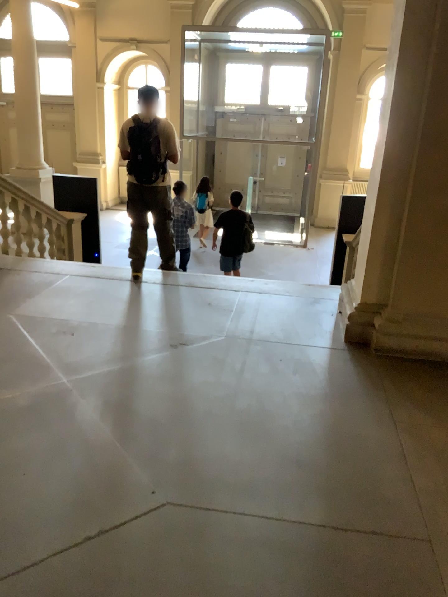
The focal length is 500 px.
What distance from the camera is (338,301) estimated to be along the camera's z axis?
422 cm

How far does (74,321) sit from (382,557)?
8.48ft

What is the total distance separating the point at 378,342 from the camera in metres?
3.40

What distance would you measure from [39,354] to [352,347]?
2063mm

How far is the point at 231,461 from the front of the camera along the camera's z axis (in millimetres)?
2275

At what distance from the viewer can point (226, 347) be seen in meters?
3.39

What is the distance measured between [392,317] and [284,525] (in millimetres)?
1886

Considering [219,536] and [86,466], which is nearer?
[219,536]

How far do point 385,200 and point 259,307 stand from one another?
134 cm

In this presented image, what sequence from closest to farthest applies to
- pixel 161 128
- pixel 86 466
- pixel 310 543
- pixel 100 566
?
pixel 100 566 → pixel 310 543 → pixel 86 466 → pixel 161 128

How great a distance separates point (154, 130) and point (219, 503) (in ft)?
11.1

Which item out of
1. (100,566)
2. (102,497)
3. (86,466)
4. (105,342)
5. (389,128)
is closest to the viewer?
(100,566)

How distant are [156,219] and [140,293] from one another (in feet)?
2.79

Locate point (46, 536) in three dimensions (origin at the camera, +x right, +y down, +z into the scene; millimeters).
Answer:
(-639, 885, 1818)

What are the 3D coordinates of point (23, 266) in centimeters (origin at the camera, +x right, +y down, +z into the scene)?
(-197, -26, 496)

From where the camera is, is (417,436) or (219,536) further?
(417,436)

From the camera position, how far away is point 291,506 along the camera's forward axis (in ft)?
6.67

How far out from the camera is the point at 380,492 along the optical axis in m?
2.13

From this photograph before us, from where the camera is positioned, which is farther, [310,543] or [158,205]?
[158,205]

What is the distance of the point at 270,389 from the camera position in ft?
9.51

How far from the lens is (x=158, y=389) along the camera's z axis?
9.35ft

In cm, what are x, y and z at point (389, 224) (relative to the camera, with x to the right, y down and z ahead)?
(109, -45, 330)

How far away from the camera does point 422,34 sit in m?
2.93
